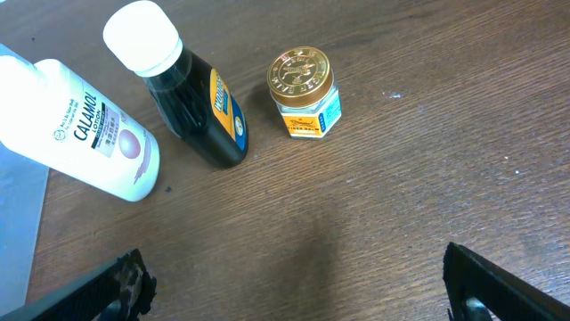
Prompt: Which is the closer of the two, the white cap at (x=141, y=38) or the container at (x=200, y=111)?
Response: white cap

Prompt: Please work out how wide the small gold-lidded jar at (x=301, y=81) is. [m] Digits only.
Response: 0.037

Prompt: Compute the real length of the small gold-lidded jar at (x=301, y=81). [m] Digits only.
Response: 0.059

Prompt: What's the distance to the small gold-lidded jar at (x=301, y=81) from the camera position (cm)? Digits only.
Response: 16.7

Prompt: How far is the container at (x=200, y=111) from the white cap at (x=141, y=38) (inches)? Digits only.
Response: 1.9

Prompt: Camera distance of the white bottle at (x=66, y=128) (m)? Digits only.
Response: 0.157

